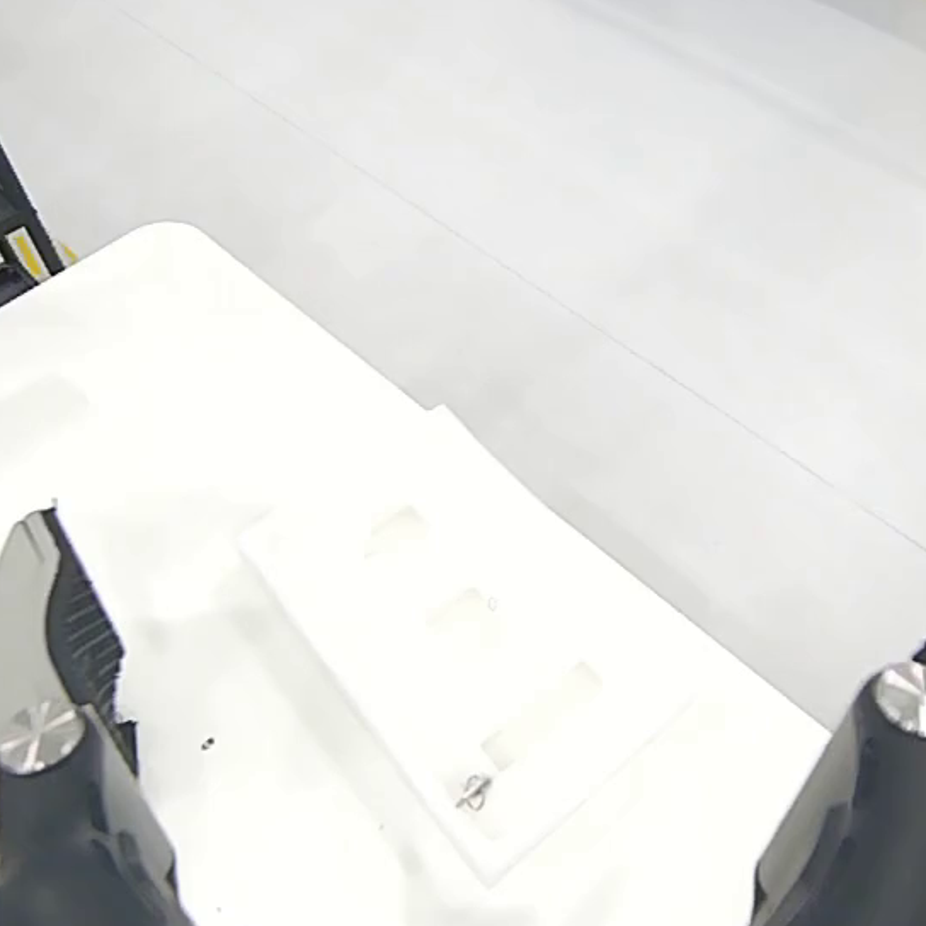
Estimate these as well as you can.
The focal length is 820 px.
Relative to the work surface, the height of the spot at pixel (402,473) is 30 mm.
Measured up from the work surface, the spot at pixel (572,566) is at 33 mm.
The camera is 581 mm above the work surface.
